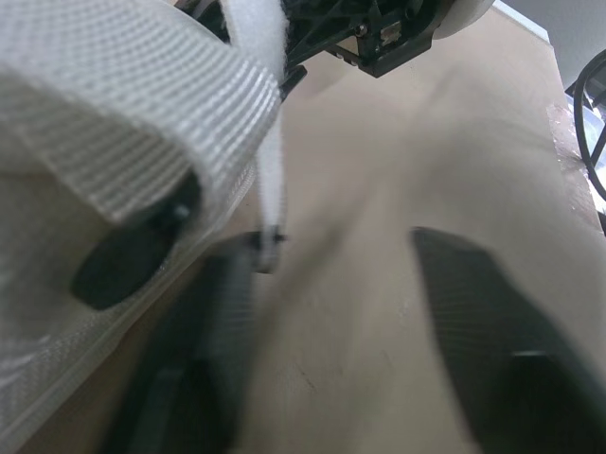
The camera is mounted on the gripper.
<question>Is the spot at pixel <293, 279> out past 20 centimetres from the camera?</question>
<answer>Nope.</answer>
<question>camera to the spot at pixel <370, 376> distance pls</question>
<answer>About 11.2 centimetres.</answer>
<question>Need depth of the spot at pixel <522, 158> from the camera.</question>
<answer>That's 23.9 centimetres.</answer>
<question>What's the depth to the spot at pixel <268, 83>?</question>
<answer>The camera is 7.5 centimetres from the spot at pixel <268, 83>.</answer>
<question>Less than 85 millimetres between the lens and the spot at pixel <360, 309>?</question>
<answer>Nope.</answer>
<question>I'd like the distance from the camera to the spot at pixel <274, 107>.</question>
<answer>7.7 centimetres.</answer>
